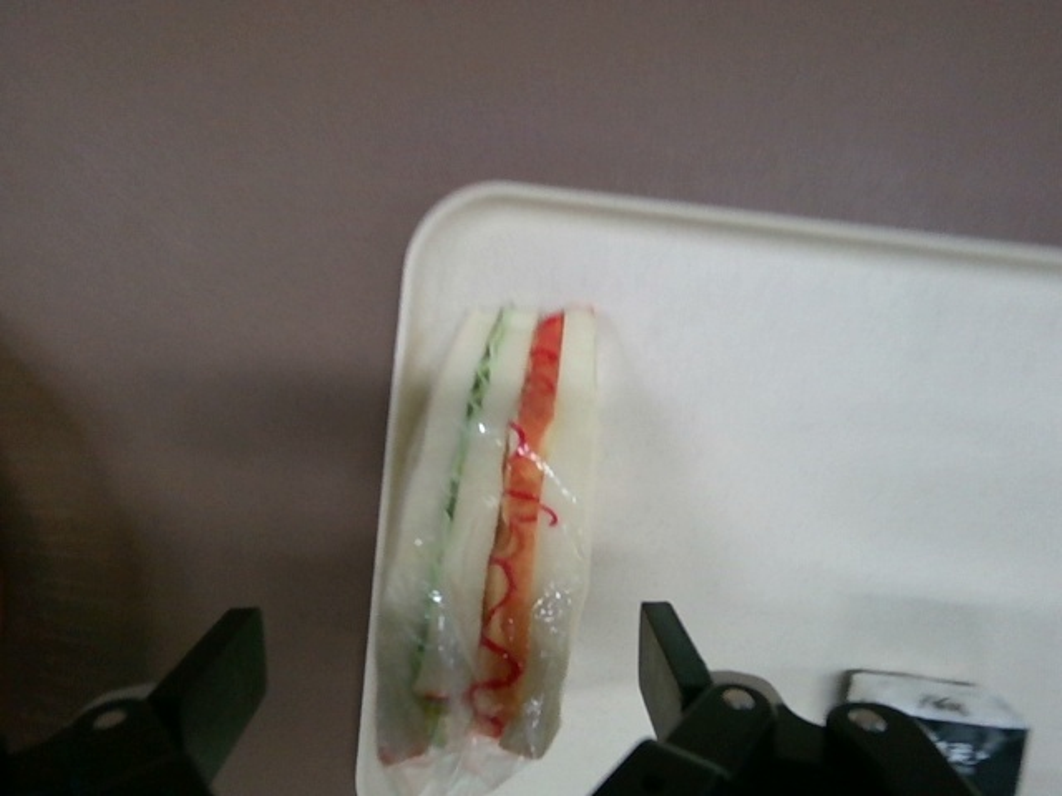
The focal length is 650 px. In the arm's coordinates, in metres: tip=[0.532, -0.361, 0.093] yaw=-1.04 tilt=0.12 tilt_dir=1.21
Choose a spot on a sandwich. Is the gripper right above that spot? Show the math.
Sandwich: pixel (498, 548)
Going straight down, the gripper lands at: (494, 594)
Offset right in the picture ~ 0.001 m
Offset up in the picture ~ 0.012 m
Picture right, in the arm's axes = (cos(yaw), sin(yaw)) = (cos(-1.04), sin(-1.04)) = (0.506, -0.862)
Picture up, in the arm's axes = (-sin(yaw), cos(yaw)) = (0.862, 0.506)
Move = offset right * picture right + offset up * picture up = 0.001 * (0.506, -0.862) + 0.012 * (0.862, 0.506) = (0.011, 0.005) m
Goal = tip + move = (0.532, -0.361) + (0.011, 0.005) = (0.543, -0.356) m
Distance to move = sqrt(0.011**2 + 0.005**2) = 0.012 m
Lined up (within 0.02 m)? 0.012 < 0.02, so yes
